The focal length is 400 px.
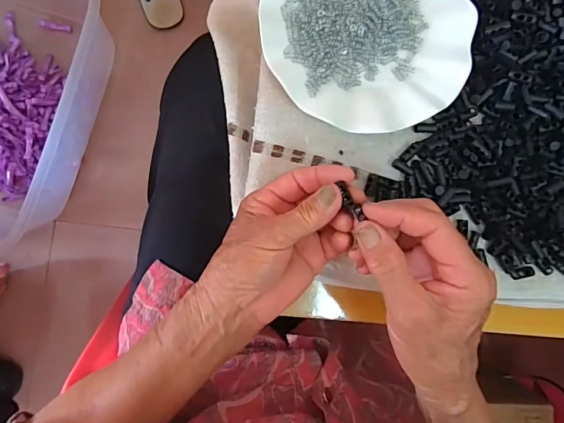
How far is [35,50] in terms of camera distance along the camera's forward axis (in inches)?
28.75

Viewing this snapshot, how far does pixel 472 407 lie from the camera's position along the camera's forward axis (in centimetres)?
29.3

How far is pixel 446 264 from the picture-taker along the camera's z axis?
26.7 cm

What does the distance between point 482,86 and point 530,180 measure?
9.1 cm

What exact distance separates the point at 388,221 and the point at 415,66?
0.17 meters

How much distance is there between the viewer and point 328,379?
37.8 cm

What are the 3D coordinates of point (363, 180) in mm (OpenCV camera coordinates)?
(71, -30, 363)

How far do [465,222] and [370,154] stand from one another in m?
0.10

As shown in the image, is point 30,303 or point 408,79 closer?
point 408,79

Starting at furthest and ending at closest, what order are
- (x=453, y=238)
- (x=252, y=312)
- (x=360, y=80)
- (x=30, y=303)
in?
1. (x=30, y=303)
2. (x=360, y=80)
3. (x=252, y=312)
4. (x=453, y=238)

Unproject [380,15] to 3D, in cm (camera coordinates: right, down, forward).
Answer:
(8.6, -17.3, 34.2)

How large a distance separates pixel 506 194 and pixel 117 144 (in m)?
0.70

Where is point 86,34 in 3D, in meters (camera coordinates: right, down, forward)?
(-0.289, -0.261, 0.546)

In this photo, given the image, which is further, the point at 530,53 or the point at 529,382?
the point at 529,382

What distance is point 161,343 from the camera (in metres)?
0.30

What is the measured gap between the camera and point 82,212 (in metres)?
0.80

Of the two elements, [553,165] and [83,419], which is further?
[553,165]

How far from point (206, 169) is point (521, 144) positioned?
0.952ft

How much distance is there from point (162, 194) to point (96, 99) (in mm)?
454

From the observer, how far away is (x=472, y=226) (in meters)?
0.39

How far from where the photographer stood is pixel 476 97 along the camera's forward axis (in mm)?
363

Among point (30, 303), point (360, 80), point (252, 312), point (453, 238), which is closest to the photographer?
point (453, 238)

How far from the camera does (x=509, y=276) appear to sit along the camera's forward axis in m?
0.39
